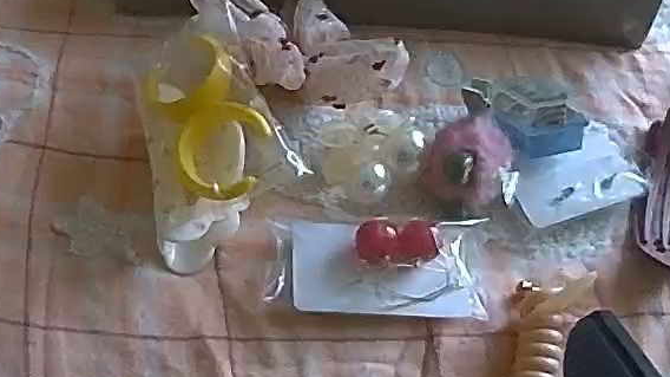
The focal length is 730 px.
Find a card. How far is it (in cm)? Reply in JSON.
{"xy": [345, 291], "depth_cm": 26.3}
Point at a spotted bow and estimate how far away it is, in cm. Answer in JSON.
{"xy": [302, 45], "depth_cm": 31.8}
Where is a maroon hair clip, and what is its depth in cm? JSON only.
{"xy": [668, 187], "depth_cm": 30.3}
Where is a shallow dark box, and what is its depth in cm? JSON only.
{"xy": [626, 15], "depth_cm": 35.7}
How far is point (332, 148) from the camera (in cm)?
29.8
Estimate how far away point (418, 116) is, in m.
0.335
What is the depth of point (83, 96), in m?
0.328
